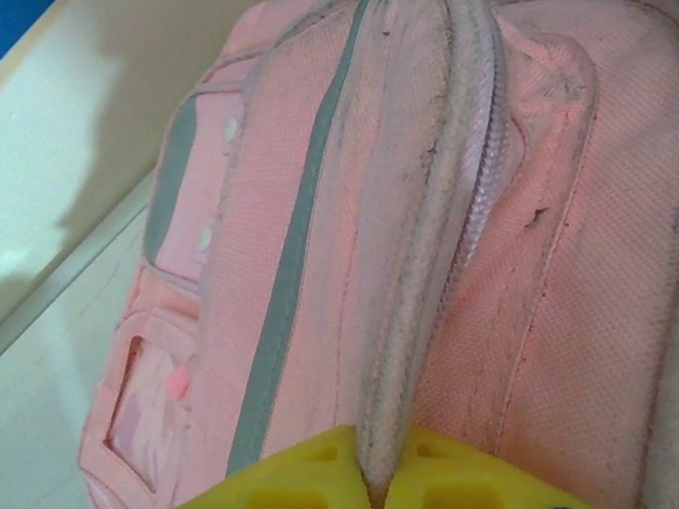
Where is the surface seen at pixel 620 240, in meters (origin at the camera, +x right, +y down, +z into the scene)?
(0.047, -0.002, 0.087)

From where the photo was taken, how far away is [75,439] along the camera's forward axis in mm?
411

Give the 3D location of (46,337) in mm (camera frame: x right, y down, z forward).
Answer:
(-237, 68, 444)

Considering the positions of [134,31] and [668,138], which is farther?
[134,31]

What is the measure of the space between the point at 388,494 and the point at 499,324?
0.129 ft

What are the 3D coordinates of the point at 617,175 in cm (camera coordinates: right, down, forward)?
(4.9, -1.4, 9.0)

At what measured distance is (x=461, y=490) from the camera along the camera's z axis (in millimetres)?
70

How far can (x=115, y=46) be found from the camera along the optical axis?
1.193ft

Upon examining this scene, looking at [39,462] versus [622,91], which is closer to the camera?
[622,91]

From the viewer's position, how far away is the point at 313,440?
8.6 centimetres

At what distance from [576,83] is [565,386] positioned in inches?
2.21

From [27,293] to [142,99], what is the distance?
202 millimetres

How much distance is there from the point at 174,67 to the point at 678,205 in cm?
38.8

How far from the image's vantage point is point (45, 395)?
1.413 feet

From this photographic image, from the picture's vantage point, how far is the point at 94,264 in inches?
17.43

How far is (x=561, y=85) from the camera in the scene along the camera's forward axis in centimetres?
9.9

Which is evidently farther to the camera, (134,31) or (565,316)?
(134,31)

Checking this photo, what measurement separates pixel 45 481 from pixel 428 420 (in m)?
0.423

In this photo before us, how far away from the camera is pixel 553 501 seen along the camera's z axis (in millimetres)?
64

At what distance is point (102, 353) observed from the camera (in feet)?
1.377
